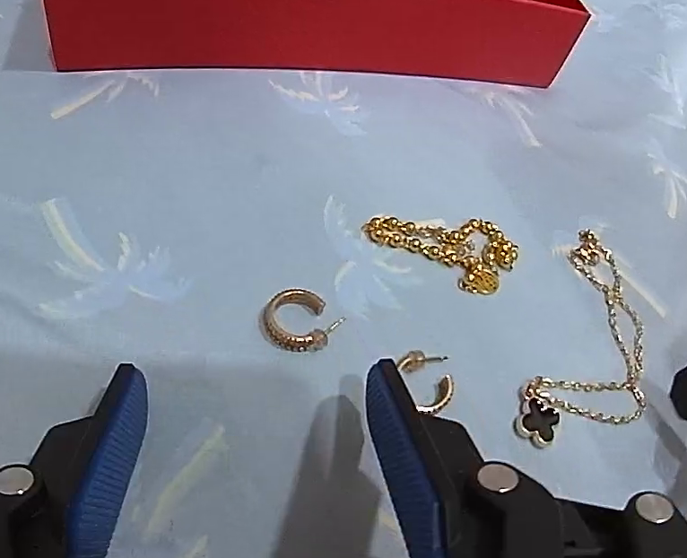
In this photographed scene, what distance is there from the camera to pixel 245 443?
12.5 centimetres

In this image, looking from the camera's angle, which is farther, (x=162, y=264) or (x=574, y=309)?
(x=574, y=309)

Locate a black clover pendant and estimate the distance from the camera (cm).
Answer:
(537, 416), 14.8 cm

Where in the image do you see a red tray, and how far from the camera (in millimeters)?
(306, 42), 210 millimeters

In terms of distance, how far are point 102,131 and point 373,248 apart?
0.103 metres

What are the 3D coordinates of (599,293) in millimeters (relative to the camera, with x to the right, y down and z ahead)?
(92, 7, 183)

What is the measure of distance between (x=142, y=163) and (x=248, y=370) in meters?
0.082

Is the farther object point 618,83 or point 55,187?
point 618,83

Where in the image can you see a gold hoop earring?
(292,322)

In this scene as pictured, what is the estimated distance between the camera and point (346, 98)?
21.7cm

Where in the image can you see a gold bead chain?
[449,248]

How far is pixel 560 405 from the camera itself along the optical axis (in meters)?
0.152

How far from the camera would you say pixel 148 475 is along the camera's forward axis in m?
0.114

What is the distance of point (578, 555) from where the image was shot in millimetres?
72

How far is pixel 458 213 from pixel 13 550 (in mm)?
167

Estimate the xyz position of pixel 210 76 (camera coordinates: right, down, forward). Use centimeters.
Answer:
(-5.2, -8.2, 20.7)

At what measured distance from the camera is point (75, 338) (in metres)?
0.129

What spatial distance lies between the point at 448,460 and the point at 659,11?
43.2 centimetres

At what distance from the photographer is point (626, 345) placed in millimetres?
172

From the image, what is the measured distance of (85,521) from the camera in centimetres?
7.2

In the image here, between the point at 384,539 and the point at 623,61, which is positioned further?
the point at 623,61
